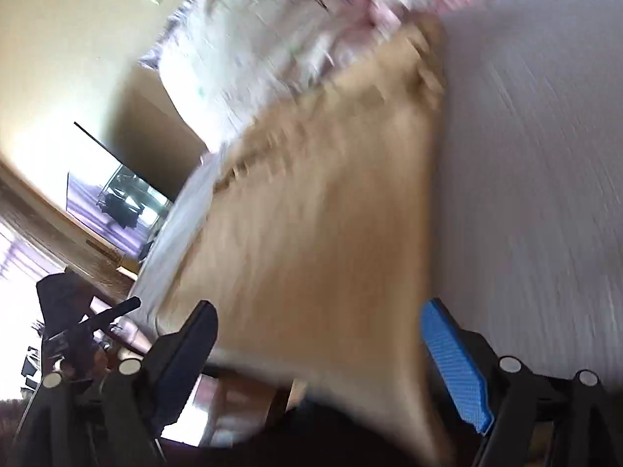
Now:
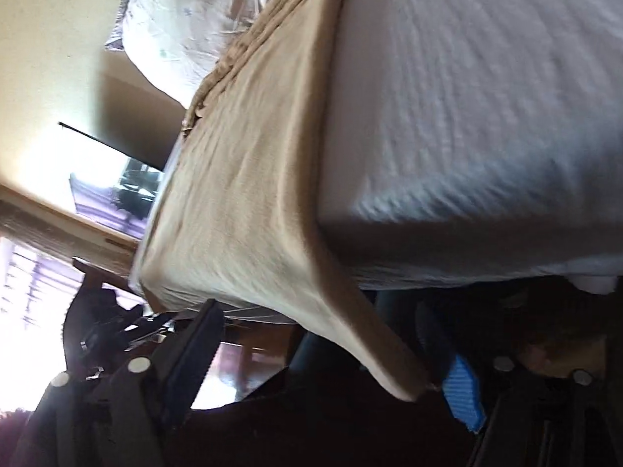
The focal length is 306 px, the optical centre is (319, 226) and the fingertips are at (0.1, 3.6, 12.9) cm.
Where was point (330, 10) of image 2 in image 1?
[427, 163]
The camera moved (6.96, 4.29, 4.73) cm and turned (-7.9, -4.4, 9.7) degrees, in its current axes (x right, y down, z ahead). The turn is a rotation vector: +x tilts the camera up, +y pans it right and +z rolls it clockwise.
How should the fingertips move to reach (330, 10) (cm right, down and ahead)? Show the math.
In image 1: (427, 163)
Lens distortion: noticeable, but triangulation still works here
With the camera's turn undone = (427, 163) rotated by (7.9, 4.4, -9.7) degrees = (443, 94)
Parallax in x = 443 - 330 = 113 px
Pixels from centre = 443 - 319 = 124 px
Depth = (focal length · move right - pixels from centre · move ahead) / parallax = (306 · 6.96 - 124 · 4.73) / 113 = (2129.76 - 586.52) / 113 = 1543.24 / 113 = 13.7 cm
Right of the camera ≈ 0.6 cm
Down from the camera ≈ -11.8 cm
From the fingertips = (right, down, depth) - fingertips = (0.6, -11.8, 13.7) - (0.1, 3.6, 12.9) = (0.5, -15.4, 0.8) cm
If I closed now, would that point be between the fingertips? no
